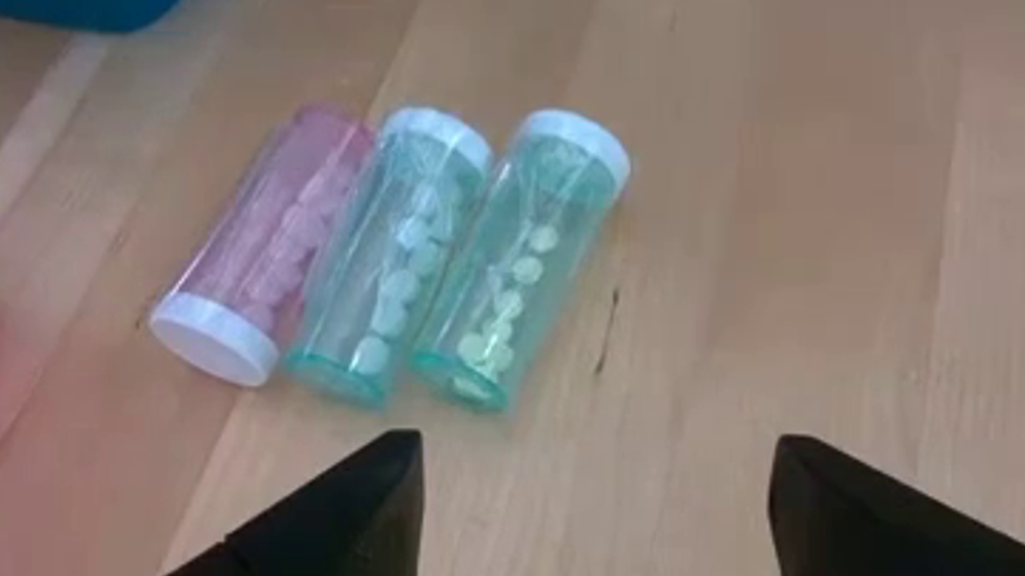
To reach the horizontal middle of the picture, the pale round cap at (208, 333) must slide right.
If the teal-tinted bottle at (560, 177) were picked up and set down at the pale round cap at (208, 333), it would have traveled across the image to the left.
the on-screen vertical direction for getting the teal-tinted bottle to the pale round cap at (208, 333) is down
